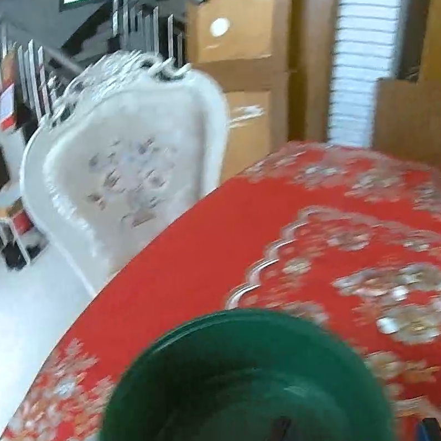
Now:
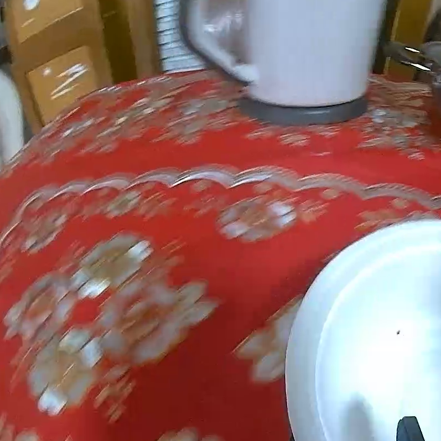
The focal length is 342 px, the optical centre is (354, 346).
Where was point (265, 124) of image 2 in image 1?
out of view
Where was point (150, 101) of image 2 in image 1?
[384, 173]
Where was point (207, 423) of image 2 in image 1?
out of view
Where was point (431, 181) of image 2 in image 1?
out of view
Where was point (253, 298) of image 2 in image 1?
out of view
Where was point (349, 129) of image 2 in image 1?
out of view
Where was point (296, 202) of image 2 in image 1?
out of view
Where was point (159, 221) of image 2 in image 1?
out of view
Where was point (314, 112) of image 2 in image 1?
out of view
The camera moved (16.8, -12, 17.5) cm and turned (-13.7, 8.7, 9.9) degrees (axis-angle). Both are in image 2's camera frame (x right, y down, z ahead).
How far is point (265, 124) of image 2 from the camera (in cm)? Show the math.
Match in image 1: out of view, so can't triangulate
Depth ~ 27.0 cm
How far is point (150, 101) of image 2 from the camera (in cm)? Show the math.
Match in image 1: (384, 173)
Lens distortion: too large to triangulate
Depth ~ 29.2 cm
